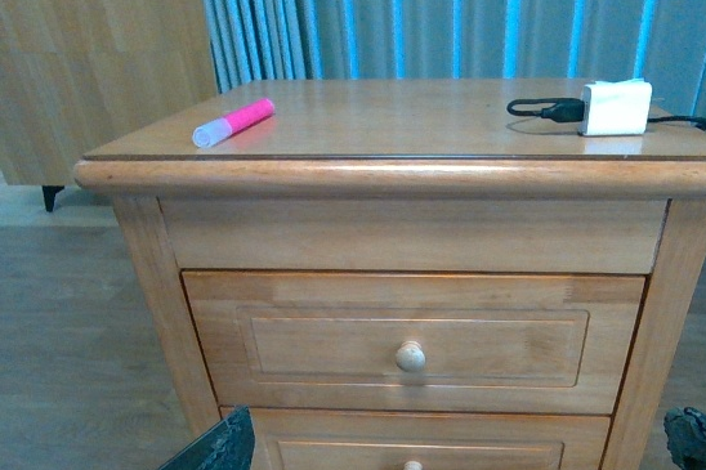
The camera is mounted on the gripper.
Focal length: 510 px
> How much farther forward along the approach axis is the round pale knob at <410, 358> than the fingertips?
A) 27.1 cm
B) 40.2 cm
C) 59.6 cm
A) 27.1 cm
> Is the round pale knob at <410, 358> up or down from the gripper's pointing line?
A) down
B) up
A) down
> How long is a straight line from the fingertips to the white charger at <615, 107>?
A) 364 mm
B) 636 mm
A) 364 mm
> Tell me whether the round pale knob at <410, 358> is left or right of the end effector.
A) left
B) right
A) left
